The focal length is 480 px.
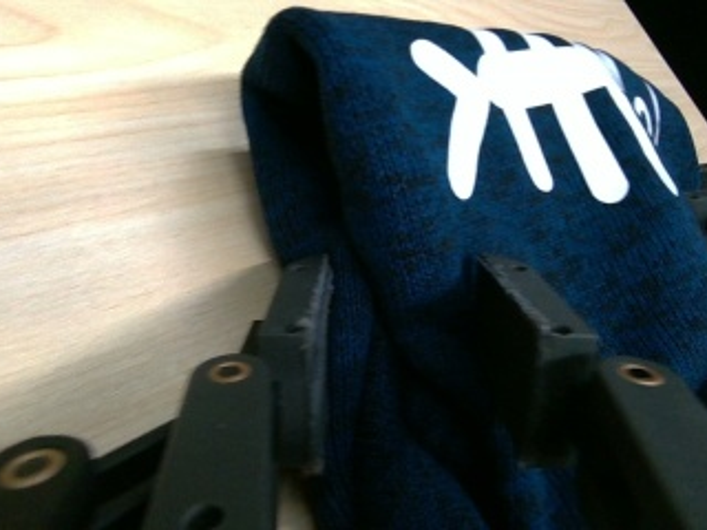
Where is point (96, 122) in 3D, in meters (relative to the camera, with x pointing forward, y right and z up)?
(0.107, -0.057, 0.032)

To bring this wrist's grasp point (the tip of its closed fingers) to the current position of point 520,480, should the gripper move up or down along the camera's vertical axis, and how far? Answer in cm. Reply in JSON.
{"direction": "down", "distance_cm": 3.0}

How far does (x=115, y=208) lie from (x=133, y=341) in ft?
0.095

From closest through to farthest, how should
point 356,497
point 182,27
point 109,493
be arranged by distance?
1. point 109,493
2. point 356,497
3. point 182,27

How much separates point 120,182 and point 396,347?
0.069m

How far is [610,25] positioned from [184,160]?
14.54 inches

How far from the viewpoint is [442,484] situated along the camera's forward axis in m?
0.083

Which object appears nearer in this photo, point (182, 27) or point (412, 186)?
point (412, 186)

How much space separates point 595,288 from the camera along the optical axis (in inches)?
4.64

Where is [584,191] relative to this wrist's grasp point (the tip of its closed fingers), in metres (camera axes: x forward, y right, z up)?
(0.012, 0.050, 0.027)

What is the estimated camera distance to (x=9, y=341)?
0.272 ft

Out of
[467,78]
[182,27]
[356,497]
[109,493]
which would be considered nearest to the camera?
[109,493]

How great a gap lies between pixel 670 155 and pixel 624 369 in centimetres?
16.3

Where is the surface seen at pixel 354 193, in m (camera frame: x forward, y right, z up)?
(0.088, 0.000, 0.013)

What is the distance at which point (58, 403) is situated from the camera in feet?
0.271

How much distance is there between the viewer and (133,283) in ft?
0.320

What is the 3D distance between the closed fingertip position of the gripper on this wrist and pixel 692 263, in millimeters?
74

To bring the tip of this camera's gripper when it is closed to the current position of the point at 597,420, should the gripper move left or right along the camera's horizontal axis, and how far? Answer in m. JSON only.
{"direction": "right", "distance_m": 0.021}

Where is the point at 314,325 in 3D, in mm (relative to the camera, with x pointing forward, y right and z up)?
(75, -6, -9)

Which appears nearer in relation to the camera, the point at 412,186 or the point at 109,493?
the point at 109,493

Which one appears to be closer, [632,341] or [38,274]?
[38,274]

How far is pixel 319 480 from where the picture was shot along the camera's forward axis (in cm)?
8.4

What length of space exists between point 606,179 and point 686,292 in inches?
1.39

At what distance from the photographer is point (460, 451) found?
8.7cm

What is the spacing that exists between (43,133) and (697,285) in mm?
154

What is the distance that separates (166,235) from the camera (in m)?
0.105

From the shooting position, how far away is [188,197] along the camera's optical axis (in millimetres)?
112
